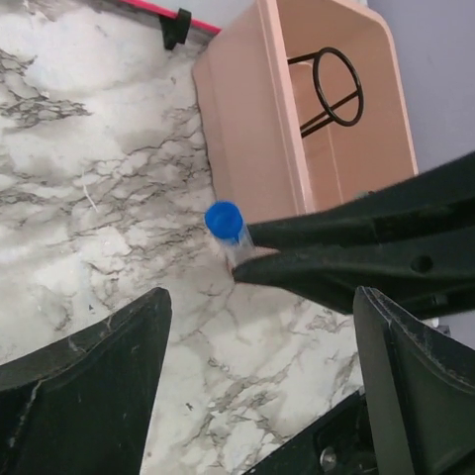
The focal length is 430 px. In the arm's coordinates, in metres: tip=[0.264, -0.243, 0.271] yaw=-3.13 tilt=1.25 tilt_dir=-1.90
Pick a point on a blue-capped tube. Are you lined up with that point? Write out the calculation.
Blue-capped tube: pixel (224, 218)
Where the gripper would land if it went straight down: (29, 322)
Gap right in the picture ≈ -0.010 m (measured parallel to the ground, though from here the point appears right of the landing spot)
Gap up in the picture ≈ 0.029 m
Picture right, in the arm's axes = (cos(yaw), sin(yaw)) = (cos(-3.13), sin(-3.13)) = (-1.000, -0.012)
Picture up, in the arm's axes = (-sin(yaw), cos(yaw)) = (0.012, -1.000)
Move = gap right × picture right + gap up × picture up = -0.010 × (-1.000, -0.012) + 0.029 × (0.012, -1.000) = (0.010, -0.029) m
Goal = tip + move = (0.264, -0.243) + (0.010, -0.029) = (0.274, -0.272) m
Length of the move = √(0.010² + (-0.029)²) = 0.031 m
Lined up (within 0.02 m)? 0.031 ≥ 0.02, so no
